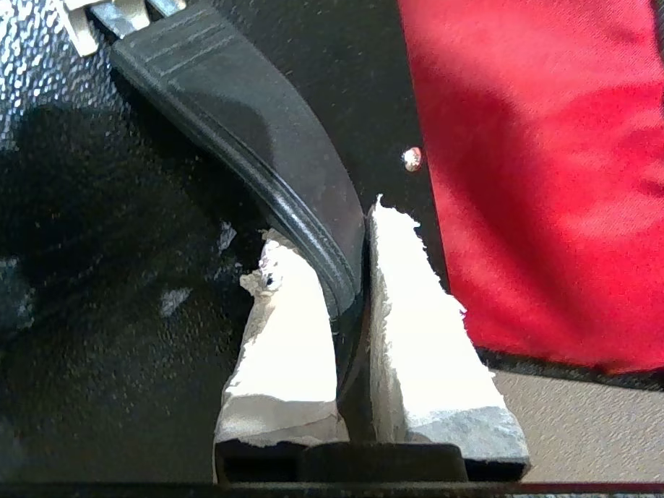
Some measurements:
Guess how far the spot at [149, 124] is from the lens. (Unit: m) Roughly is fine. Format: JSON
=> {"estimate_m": 0.10}
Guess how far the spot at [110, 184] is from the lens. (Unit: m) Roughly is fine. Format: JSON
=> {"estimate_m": 0.10}
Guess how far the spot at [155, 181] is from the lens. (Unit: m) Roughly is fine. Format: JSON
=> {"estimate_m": 0.11}
